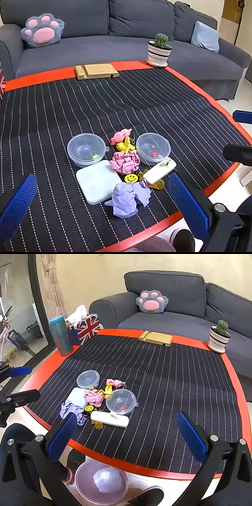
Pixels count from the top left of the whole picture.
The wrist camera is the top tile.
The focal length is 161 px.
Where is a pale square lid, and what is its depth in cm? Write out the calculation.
Pixel: (99, 184)
Edge pixels: (81, 190), (117, 173)
Apparent size = √((117 - 81)² + (190 - 173)²) = 40 px
Physical size ≈ 5.7 cm
Depth = focal length · physical size / apparent size = 161 · 5.7 / 40 = 22.9 cm
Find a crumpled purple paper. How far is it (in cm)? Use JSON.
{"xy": [128, 199], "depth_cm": 17.0}
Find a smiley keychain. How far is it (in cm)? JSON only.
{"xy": [131, 178], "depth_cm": 22.7}
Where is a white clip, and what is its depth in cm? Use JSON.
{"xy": [159, 170], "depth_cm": 23.2}
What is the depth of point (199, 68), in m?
0.953
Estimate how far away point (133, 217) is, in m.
0.195
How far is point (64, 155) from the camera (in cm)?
26.5
